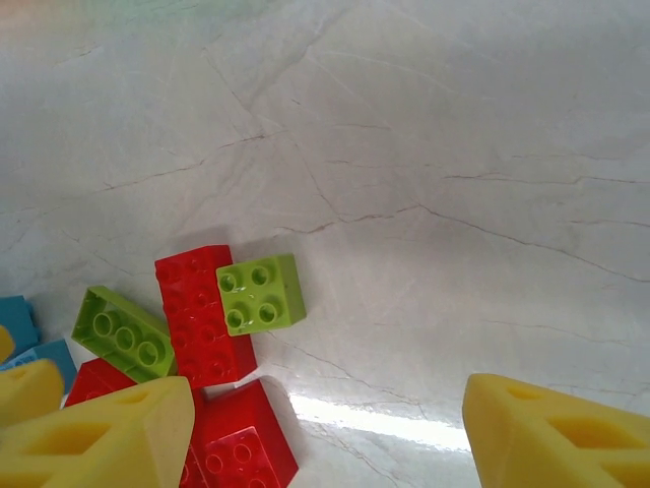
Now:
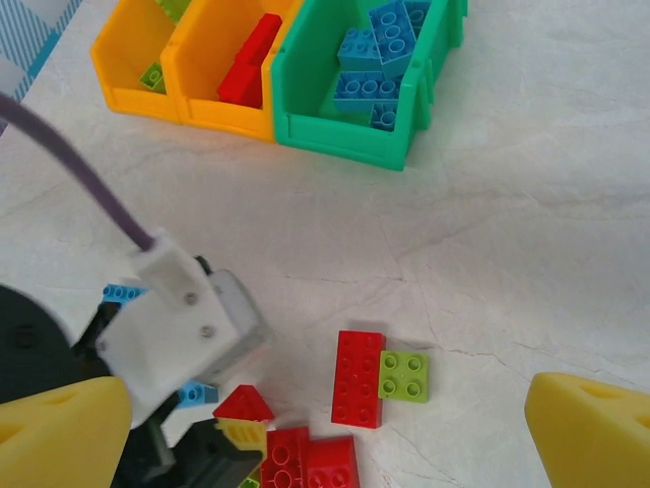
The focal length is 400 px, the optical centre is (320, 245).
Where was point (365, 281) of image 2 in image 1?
[213, 156]
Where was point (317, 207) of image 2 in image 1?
[117, 68]
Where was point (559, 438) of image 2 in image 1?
on the gripper
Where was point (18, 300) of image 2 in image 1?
moved
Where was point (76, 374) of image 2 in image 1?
on the gripper
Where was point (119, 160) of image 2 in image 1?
out of view
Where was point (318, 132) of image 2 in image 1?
out of view
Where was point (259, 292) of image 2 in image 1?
[83, 222]
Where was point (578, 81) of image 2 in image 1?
out of view
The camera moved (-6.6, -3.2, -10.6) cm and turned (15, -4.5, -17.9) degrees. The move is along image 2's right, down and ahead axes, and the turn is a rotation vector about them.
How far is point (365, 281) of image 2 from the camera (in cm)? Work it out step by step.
In image 1: (213, 156)
Lens distortion: small
With the camera's turn undone = (213, 156) rotated by (-15, 4.5, 17.9) degrees = (264, 239)
Parallax in x = 264 − 365 = -101 px
Pixels from centre = 264 − 320 = -56 px
Depth = (focal length × move right − pixels from centre × move ahead) / parallax = (400 × (-6.6) − (-56) × (-10.6)) / (-101) = (-2640 − 593.6) / (-101) = -3233.6 / (-101) = 32.0 cm
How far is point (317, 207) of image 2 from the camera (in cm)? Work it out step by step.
In image 1: (117, 68)
Lens distortion: small
With the camera's turn undone = (117, 68) rotated by (-15, 4.5, 17.9) degrees = (211, 143)
Parallax in x = 211 − 317 = -106 px
Pixels from centre = 211 − 320 = -109 px
Depth = (focal length × move right − pixels from centre × move ahead) / parallax = (400 × (-6.6) − (-109) × (-10.6)) / (-106) = (-2640 − 1155.4) / (-106) = -3795.4 / (-106) = 35.8 cm
